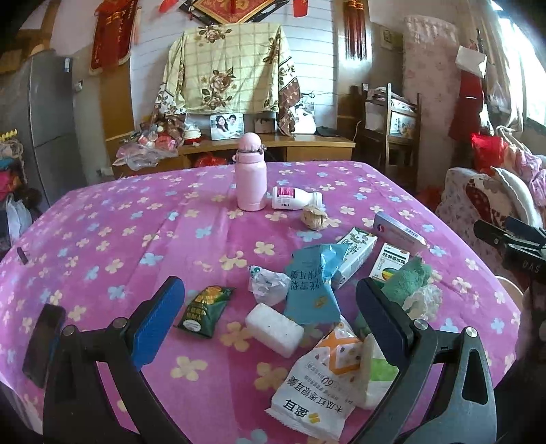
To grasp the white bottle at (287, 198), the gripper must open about 45 millimetres.
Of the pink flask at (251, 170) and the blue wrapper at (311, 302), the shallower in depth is the blue wrapper.
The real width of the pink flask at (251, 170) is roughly 66 millimetres.
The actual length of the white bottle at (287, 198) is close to 110 millimetres.
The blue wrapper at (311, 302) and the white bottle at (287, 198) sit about 257 millimetres from each other.
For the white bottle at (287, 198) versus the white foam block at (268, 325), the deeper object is the white bottle.
